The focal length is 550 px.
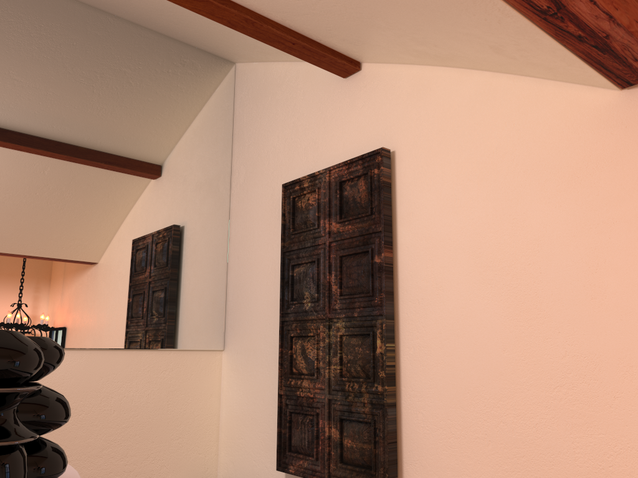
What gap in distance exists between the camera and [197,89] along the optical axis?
307 centimetres

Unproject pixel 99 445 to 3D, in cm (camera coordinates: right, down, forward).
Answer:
(-98, 83, 247)

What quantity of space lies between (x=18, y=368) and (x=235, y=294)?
2.33 meters

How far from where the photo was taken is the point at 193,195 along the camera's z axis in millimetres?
2928

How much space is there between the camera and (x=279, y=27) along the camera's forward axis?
2.13 m

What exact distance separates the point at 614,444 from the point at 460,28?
1.17 m

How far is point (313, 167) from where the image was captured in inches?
100

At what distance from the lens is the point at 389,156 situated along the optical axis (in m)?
2.15

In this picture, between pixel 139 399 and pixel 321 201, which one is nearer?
pixel 321 201

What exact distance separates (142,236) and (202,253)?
0.33 metres

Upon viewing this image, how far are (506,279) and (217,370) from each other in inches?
66.7

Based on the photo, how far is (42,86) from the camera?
252 cm

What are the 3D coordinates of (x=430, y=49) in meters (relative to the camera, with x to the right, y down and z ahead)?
(0.37, -0.71, 1.86)

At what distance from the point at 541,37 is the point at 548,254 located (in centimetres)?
62

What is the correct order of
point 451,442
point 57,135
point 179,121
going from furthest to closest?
point 179,121
point 57,135
point 451,442

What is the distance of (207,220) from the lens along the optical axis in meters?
2.96

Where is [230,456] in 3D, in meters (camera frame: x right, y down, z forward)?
(-0.44, 0.98, 2.77)

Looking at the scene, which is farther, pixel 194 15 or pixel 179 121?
pixel 179 121

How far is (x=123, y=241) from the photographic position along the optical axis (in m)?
2.64

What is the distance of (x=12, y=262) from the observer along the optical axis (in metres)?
2.31

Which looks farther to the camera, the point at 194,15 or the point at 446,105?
the point at 194,15

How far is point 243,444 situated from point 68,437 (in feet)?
2.59

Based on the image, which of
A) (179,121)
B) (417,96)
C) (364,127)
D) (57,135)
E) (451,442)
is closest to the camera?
(451,442)
